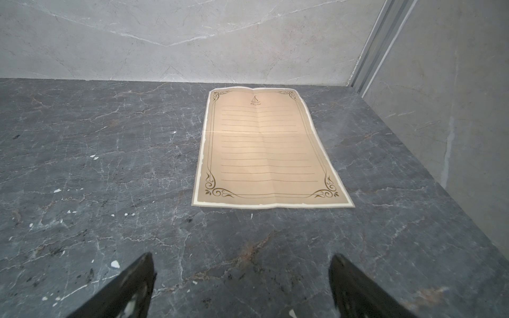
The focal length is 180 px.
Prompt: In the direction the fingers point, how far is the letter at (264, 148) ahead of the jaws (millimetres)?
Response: Estimated 185 mm.

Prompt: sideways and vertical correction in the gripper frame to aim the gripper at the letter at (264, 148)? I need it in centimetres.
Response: Move 3.5 cm to the right and 2.0 cm down.

